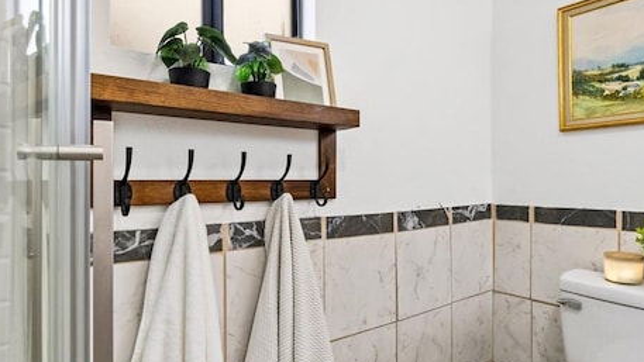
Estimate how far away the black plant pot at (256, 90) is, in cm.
104.5
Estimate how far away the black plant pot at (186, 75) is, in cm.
96.2
